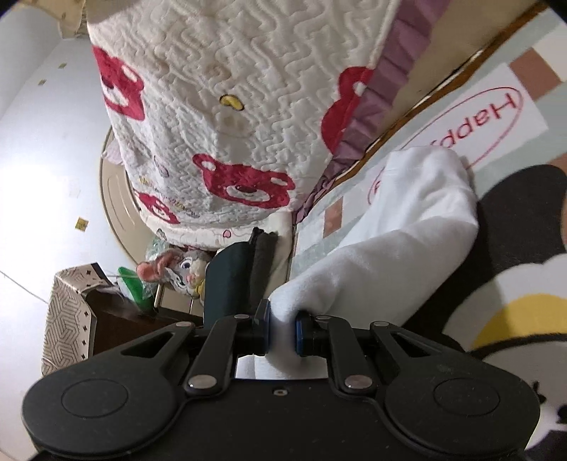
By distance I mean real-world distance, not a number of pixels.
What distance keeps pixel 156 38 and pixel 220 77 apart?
123 mm

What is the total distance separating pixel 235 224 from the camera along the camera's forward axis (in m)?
0.889

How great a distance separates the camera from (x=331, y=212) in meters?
0.508

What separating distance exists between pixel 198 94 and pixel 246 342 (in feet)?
1.351

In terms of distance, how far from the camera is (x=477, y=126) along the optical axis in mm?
199

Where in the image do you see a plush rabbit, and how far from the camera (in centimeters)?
[181,269], 101.8 centimeters

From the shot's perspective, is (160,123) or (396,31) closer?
(396,31)

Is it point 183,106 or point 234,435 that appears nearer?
point 234,435

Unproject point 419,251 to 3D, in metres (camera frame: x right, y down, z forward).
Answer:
(0.086, 0.004, 0.148)

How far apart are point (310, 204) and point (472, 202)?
453 millimetres

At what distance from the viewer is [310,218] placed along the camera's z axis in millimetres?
604

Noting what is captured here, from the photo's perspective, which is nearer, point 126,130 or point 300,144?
point 300,144

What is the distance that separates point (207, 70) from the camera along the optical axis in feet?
1.043

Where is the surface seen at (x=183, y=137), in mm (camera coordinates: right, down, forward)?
(-198, -221, 480)

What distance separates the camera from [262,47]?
10.64 inches

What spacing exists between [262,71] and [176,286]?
93.6 cm

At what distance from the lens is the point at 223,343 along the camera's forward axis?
0.076 meters

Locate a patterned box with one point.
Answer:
(67,305)

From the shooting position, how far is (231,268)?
2.023ft
